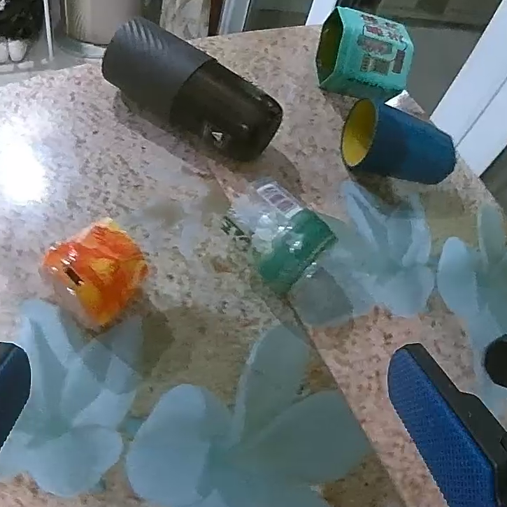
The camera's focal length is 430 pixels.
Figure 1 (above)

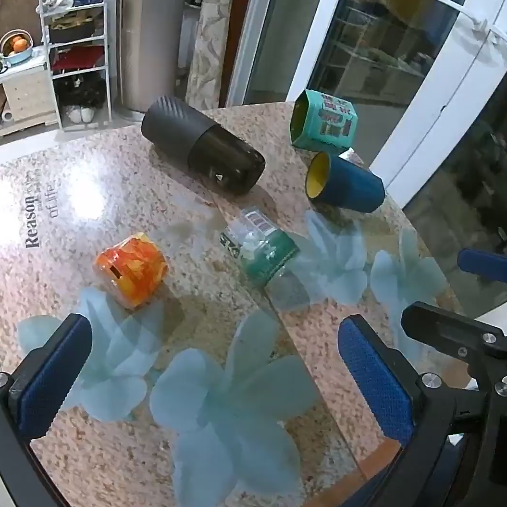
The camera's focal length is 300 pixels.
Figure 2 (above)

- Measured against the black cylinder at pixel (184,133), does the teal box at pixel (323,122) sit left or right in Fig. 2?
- Right.
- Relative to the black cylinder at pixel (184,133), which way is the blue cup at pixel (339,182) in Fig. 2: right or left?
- Right.
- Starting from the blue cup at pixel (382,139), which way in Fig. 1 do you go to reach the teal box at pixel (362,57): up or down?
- Up.
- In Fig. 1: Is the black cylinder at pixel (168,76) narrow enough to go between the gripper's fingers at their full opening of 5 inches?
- Yep.
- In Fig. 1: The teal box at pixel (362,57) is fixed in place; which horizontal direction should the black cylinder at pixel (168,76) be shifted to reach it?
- Right.
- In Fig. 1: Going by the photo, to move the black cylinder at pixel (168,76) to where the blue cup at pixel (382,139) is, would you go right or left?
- Right.
